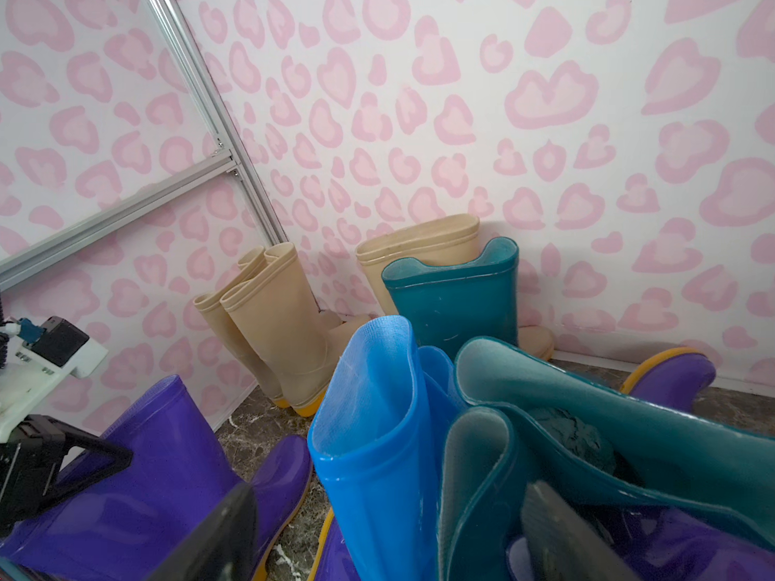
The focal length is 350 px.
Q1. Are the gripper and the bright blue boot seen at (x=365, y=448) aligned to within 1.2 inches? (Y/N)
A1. N.

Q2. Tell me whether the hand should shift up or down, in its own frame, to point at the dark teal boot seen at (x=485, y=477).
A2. Down.

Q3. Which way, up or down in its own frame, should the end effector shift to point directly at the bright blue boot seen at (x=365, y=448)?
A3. Down.

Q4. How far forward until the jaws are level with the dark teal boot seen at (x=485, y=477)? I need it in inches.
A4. 2.5 inches.

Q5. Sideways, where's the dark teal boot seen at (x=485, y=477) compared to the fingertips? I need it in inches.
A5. 2.0 inches to the right.

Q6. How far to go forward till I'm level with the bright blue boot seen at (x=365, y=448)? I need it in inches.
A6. 2.1 inches.

